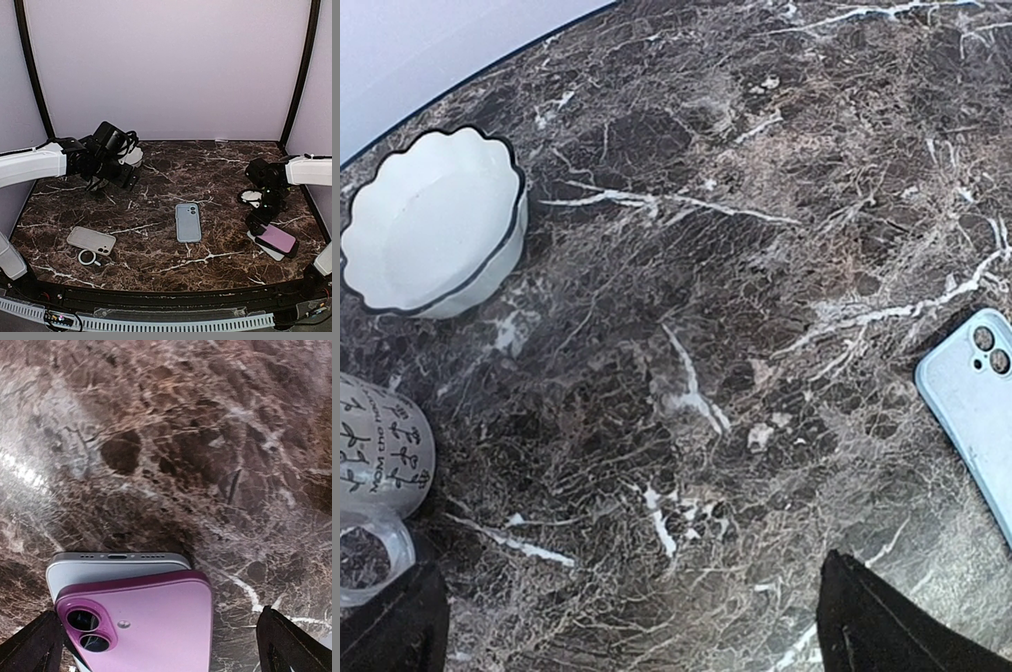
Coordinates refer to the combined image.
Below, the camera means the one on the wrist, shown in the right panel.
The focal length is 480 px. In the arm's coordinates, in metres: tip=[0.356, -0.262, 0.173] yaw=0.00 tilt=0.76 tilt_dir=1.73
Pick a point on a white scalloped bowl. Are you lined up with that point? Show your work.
White scalloped bowl: at (435, 223)
Spot straight below the gripper: (677, 535)
Offset right in the image ≈ -0.159 m
Offset up in the image ≈ 0.202 m
Image right, in the arm's axes = (cos(yaw), sin(yaw)) = (cos(0.00), sin(0.00)) = (1.000, 0.000)
Image up, in the arm's axes = (-sin(yaw), cos(yaw)) = (0.000, 1.000)
Move = offset right * image right + offset up * image up = -0.159 * (1.000, 0.000) + 0.202 * (0.000, 1.000) = (-0.159, 0.202) m
Target = tip + move = (0.356, -0.262) + (-0.159, 0.202) = (0.197, -0.060) m
Length of the move = sqrt((-0.159)^2 + 0.202^2) = 0.257 m
Lined up (within 0.02 m)? 0.257 >= 0.02, so no
